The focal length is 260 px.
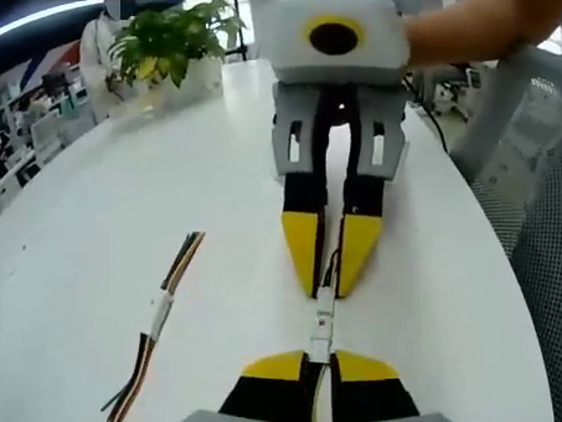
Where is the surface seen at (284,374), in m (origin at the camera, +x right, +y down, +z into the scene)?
(-0.001, 0.058, 0.080)

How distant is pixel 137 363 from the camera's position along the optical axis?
121mm

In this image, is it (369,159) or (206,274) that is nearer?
(369,159)

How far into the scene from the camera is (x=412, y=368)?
10.0 centimetres

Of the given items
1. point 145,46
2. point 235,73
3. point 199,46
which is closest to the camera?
point 145,46

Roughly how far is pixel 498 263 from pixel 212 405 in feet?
0.66

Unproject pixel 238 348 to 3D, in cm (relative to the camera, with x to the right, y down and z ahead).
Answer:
(-2.5, 7.3, 12.8)

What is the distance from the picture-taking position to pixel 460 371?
90 mm

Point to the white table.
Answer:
(77,245)

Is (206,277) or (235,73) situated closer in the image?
(206,277)

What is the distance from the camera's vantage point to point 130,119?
2.424 ft

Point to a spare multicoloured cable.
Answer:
[158,322]

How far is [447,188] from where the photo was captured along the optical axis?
0.691 feet

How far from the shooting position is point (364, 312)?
132 millimetres

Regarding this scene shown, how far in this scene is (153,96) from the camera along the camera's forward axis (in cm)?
60.8

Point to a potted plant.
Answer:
(170, 40)

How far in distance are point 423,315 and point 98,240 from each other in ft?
0.98

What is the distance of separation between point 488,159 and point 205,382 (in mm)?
326

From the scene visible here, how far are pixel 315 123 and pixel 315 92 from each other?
2.0 cm

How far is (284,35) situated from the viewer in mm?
109
